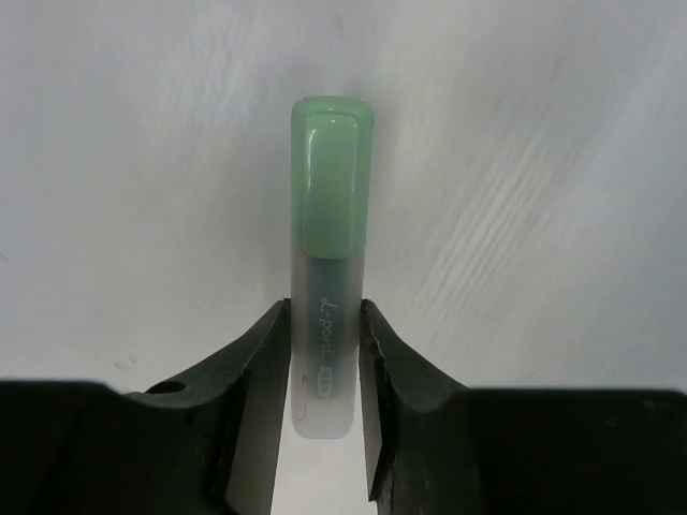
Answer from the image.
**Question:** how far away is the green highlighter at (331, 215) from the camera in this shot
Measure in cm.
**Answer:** 12.4

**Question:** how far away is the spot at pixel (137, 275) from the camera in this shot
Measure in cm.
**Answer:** 18.2

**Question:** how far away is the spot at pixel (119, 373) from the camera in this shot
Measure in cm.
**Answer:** 20.3

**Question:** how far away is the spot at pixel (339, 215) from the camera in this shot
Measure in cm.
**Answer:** 12.4

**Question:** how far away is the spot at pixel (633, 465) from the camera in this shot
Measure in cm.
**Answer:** 3.0

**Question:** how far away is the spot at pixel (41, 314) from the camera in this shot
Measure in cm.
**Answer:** 19.0

